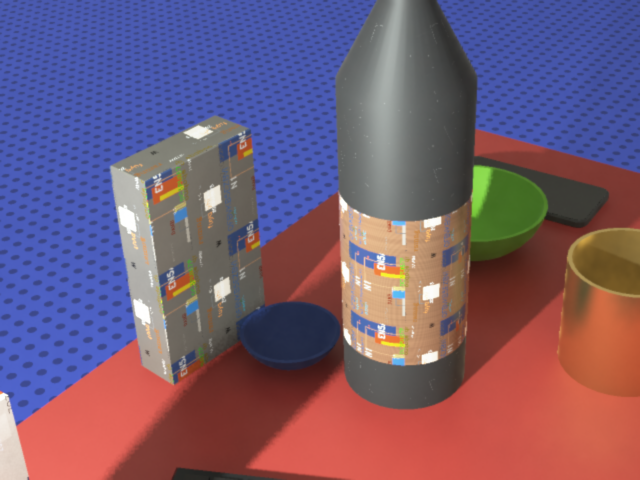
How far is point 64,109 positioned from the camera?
3.212m

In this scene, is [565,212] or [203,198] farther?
[565,212]

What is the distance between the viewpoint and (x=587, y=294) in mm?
726

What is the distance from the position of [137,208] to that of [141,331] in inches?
4.42

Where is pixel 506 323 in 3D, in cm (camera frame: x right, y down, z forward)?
(14.5, 6.5, 82.9)

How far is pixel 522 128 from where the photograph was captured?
2.993 meters

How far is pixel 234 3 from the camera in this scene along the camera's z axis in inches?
154.78

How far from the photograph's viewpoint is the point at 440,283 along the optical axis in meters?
0.698

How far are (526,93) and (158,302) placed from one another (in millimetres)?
2594

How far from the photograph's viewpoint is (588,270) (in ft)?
2.590

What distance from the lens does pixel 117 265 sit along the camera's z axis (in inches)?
97.72

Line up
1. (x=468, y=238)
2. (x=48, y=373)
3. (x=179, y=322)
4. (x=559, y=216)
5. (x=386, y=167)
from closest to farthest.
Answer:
(x=386, y=167), (x=468, y=238), (x=179, y=322), (x=559, y=216), (x=48, y=373)

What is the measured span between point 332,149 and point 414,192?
2.286 metres

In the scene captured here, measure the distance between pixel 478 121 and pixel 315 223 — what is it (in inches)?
84.65

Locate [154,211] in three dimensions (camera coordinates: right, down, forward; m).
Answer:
(-0.109, -0.019, 0.704)

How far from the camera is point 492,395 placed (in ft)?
2.489

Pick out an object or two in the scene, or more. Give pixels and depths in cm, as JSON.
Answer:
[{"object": "box", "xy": [190, 244], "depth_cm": 74.2}]

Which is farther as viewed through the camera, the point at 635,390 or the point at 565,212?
the point at 565,212
